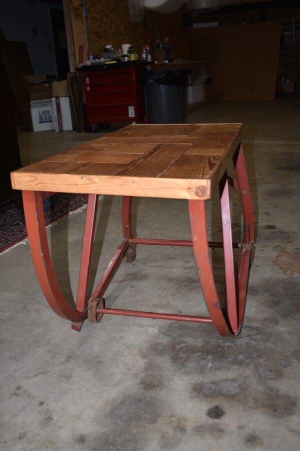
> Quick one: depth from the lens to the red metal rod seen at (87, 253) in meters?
~2.21 metres
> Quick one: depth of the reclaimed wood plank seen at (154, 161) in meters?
~2.02 metres
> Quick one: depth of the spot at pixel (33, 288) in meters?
~2.48 metres
